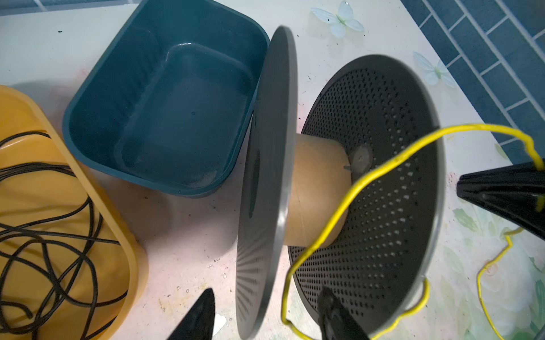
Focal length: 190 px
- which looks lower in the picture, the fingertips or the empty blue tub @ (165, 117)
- In the picture, the fingertips appear lower than the empty blue tub @ (165, 117).
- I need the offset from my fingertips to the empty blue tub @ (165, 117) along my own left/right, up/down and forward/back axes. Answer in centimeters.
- The TCP reaches the empty blue tub @ (165, 117) after a tool-frame translation of 13.5 cm left, 4.8 cm up and 21.6 cm forward.
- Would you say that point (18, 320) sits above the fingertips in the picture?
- No.
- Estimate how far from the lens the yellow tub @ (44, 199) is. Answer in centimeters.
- The z-distance from the camera to the yellow tub @ (44, 199) is 21.3 cm.
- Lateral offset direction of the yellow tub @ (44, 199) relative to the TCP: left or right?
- Compared with the jaws, the yellow tub @ (44, 199) is off to the left.
